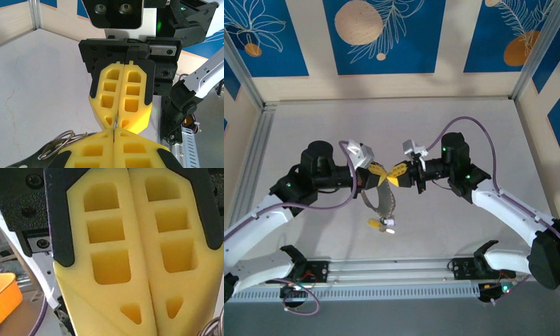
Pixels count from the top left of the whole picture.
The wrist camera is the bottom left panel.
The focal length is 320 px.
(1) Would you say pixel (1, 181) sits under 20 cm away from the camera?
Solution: yes
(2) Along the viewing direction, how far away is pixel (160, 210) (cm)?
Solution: 9.8 cm or so.
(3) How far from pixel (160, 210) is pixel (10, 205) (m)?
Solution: I'd say 0.068 m.
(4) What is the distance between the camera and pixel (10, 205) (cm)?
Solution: Depth: 13.8 cm.
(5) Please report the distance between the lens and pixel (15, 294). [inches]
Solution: It's about 31.2 in away.
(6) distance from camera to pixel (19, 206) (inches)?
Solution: About 5.5 in from the camera.
